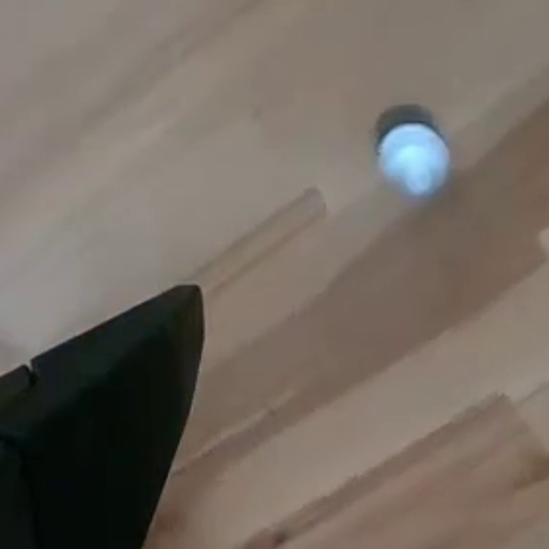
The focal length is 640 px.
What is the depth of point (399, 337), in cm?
21.2
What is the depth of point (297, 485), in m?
0.233
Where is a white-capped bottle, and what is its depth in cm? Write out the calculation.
Location: (413, 159)
Opposite edges: (379, 167), (442, 136)
Size in pixels = sqrt((442 - 379)^2 + (167 - 136)^2) = 70 px
Actual size ≈ 1.8 cm
Distance from the camera = focal length * actual size / size in pixels = 640 * 1.8 / 70 = 16.5 cm
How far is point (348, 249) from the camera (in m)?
0.202
